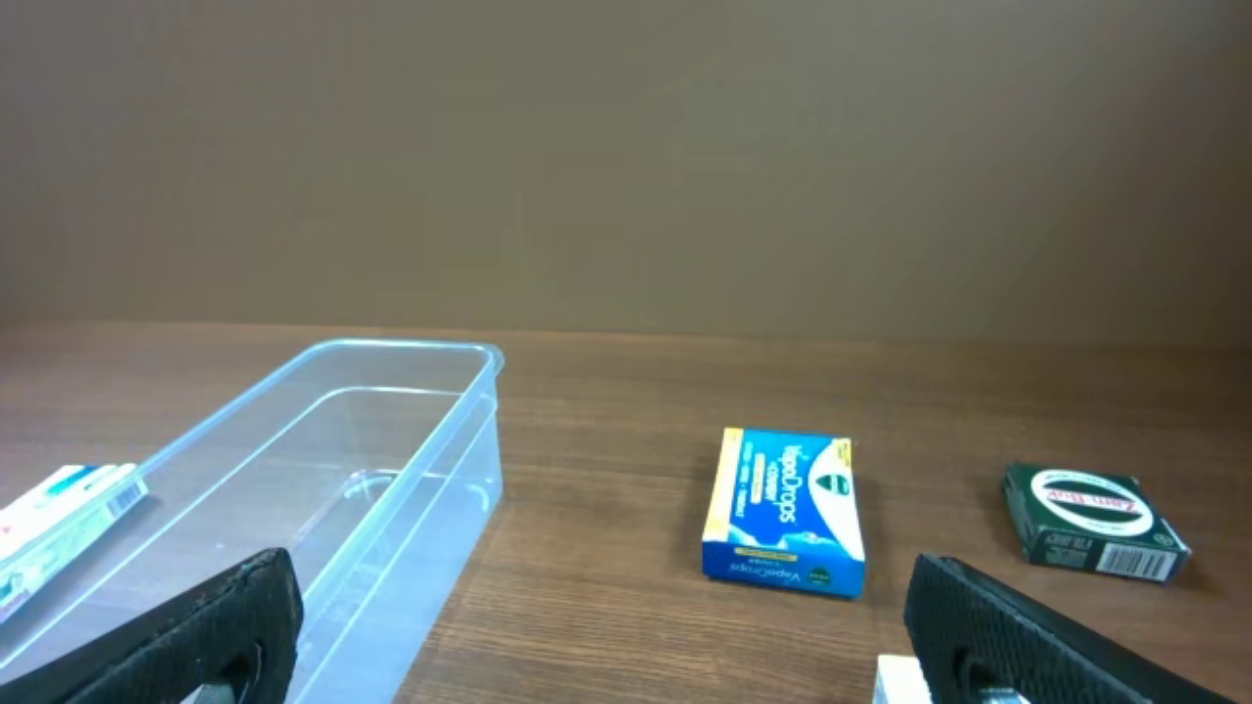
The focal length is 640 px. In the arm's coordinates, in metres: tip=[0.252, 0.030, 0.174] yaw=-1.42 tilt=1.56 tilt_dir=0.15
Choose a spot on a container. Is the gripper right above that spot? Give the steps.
Container: at (341, 466)
Spot straight below the gripper: below the picture
Error right in the picture ~ -0.194 m
Error up in the picture ~ 0.274 m
Picture right, in the arm's axes = (cos(yaw), sin(yaw)) = (cos(-1.42), sin(-1.42)) = (0.150, -0.989)
Picture up, in the arm's axes = (-sin(yaw), cos(yaw)) = (0.989, 0.150)
Move = error right * picture right + error up * picture up = -0.194 * (0.150, -0.989) + 0.274 * (0.989, 0.150) = (0.242, 0.233) m
Target = tip + move = (0.252, 0.030) + (0.242, 0.233) = (0.494, 0.263) m
Distance to move = sqrt(0.242**2 + 0.233**2) = 0.336 m
Lined up (within 0.02 m)? 0.336 >= 0.02, so no
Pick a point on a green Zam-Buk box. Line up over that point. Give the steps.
Green Zam-Buk box: at (1088, 525)
Spot straight below the gripper: below the picture
Error right in the picture ~ 0.243 m
Error up in the picture ~ 0.196 m
Picture right, in the arm's axes = (cos(yaw), sin(yaw)) = (cos(-1.42), sin(-1.42)) = (0.150, -0.989)
Picture up, in the arm's axes = (-sin(yaw), cos(yaw)) = (0.989, 0.150)
Move = error right * picture right + error up * picture up = 0.243 * (0.150, -0.989) + 0.196 * (0.989, 0.150) = (0.230, -0.211) m
Target = tip + move = (0.252, 0.030) + (0.230, -0.211) = (0.482, -0.181) m
Distance to move = sqrt(0.230**2 + (-0.211)**2) = 0.312 m
Lined up to begin with (within 0.02 m)? 0.312 >= 0.02, so no
